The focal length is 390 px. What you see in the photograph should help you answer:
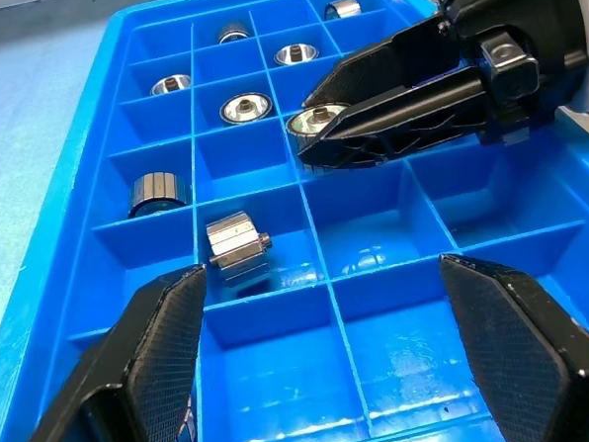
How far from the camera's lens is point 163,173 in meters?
0.192

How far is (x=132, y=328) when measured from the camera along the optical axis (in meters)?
0.069

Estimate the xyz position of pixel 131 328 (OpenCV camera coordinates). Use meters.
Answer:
(-0.029, 0.020, 0.069)

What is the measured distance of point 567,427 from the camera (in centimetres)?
6.2

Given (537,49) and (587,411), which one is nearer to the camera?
(587,411)

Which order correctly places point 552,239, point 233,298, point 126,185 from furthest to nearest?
point 126,185
point 233,298
point 552,239

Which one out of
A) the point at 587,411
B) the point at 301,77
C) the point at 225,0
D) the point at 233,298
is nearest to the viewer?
the point at 587,411

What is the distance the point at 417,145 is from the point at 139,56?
0.771ft

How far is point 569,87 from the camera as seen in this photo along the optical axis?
0.139m

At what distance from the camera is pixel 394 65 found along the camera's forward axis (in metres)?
0.191

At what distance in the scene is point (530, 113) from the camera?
147 millimetres

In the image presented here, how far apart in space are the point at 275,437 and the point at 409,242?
0.106 m

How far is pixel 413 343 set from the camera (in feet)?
0.534

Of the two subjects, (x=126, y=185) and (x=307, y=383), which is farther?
(x=126, y=185)

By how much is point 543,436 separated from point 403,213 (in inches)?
5.42

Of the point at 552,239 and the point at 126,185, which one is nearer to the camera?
the point at 552,239

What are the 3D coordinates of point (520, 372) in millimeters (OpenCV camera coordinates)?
(41, 28, 71)

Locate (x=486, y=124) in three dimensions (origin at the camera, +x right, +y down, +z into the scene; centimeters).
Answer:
(7.4, -3.7, 15.1)

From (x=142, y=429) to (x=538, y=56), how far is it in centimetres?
15.8

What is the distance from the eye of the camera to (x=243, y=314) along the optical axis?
0.503 ft

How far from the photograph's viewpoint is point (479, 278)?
0.280 ft

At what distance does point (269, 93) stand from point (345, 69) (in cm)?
6.5

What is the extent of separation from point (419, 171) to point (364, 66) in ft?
0.190
